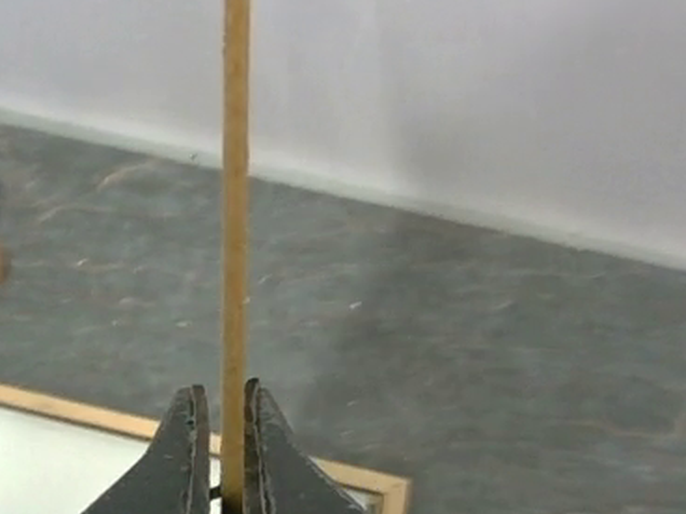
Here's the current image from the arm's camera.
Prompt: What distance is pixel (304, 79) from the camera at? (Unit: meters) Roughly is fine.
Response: 0.74m.

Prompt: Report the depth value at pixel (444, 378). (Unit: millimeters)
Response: It's roughly 663mm from the lens.

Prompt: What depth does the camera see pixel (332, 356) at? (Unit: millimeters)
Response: About 672mm from the camera.

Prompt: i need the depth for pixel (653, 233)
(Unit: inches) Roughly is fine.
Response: Its depth is about 30in.

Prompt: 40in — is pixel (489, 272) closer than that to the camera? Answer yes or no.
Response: Yes.

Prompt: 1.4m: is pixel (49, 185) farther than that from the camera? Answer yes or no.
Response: No.

